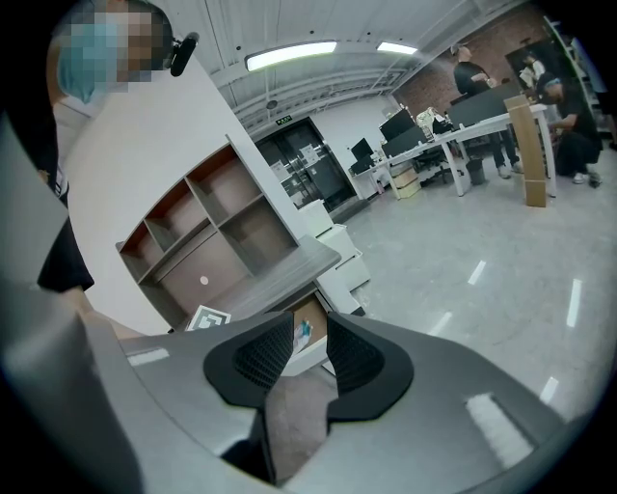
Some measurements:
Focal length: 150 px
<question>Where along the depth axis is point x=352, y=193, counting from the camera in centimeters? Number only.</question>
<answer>356</answer>
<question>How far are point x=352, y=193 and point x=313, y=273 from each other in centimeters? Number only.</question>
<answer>363</answer>
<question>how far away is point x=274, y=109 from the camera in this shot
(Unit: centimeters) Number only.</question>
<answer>238</answer>
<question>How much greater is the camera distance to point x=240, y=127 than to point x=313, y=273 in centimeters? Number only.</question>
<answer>27</answer>
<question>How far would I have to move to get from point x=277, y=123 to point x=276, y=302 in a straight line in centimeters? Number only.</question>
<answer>320</answer>
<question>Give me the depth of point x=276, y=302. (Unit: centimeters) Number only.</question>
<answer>33</answer>
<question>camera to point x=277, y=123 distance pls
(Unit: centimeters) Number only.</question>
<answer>233</answer>
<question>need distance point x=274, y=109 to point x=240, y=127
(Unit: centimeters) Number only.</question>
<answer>283</answer>
